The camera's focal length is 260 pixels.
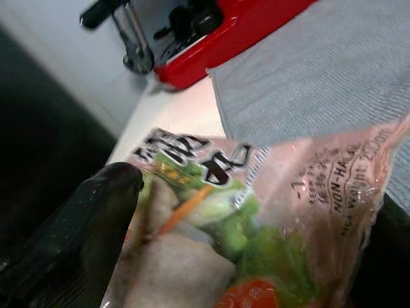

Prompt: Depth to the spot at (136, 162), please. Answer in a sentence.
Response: The camera is 0.142 m from the spot at (136, 162).

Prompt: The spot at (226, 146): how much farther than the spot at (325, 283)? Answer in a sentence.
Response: Depth difference is 0.063 m.

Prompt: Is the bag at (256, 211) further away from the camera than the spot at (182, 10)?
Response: no

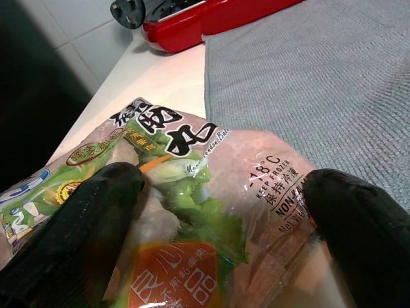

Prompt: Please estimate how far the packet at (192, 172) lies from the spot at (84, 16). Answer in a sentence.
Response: The distance is about 0.553 m.

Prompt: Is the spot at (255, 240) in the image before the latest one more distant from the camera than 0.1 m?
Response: no

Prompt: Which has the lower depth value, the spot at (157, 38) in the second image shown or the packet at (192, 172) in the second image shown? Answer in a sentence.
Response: That would be the packet at (192, 172) in the second image shown.

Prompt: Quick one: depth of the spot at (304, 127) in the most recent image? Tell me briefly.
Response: 0.137 m from the camera.

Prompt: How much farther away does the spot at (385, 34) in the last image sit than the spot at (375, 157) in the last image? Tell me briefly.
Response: Estimated 0.065 m.

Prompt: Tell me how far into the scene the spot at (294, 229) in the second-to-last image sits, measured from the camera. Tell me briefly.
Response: Approximately 0.077 m.

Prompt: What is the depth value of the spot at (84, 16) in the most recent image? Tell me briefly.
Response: Around 0.524 m.

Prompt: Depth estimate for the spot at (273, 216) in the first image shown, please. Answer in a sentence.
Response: It's roughly 0.085 m from the lens.

